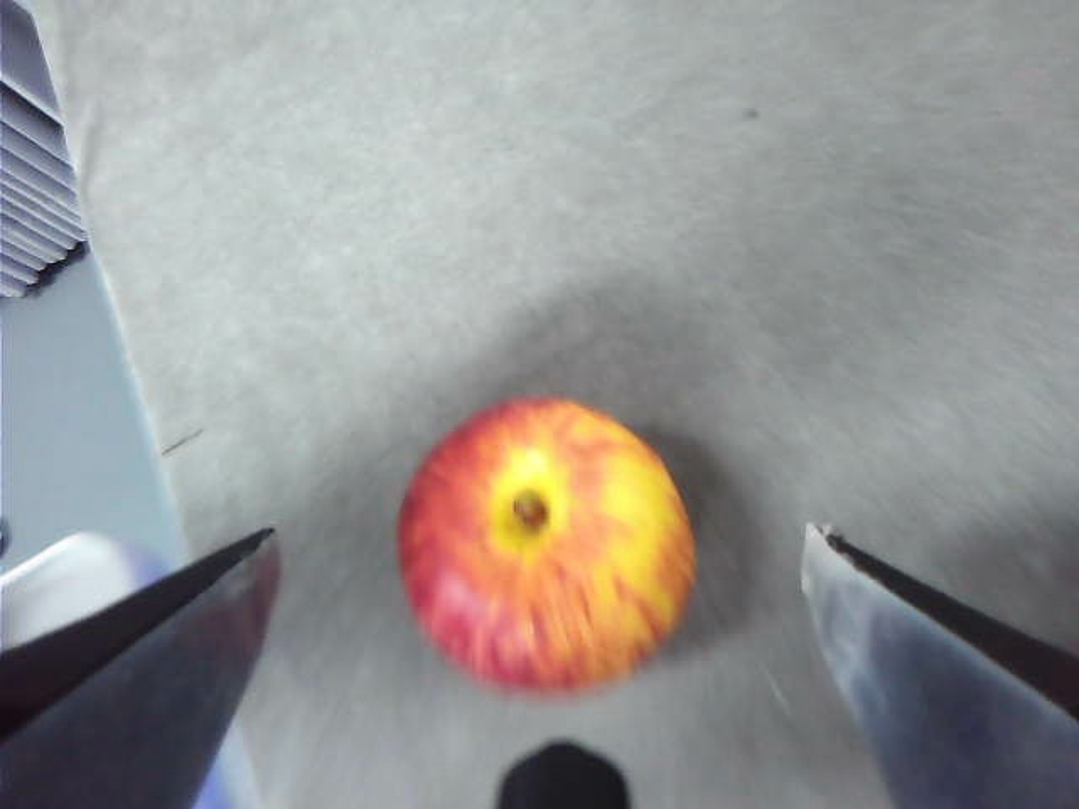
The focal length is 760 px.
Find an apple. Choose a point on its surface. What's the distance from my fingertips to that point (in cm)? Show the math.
Where the fingertips would meet: pixel (552, 548), depth: about 13.4 cm
Apple: pixel (547, 543), depth: about 17.4 cm
Ahead = object depth - fingertip depth = 17.4 - 13.4 = 4.0 cm
Right of the fingertips: about -0.1 cm
Down from the fingertips: about 0.7 cm
Total distance = sqrt(ahead^2 + right^2 + down^2) = sqrt(4.0^2 + (-0.1)^2 + 0.7^2) = 4.1 cm
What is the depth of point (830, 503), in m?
0.22
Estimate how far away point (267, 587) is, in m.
0.12
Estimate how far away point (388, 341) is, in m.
0.28
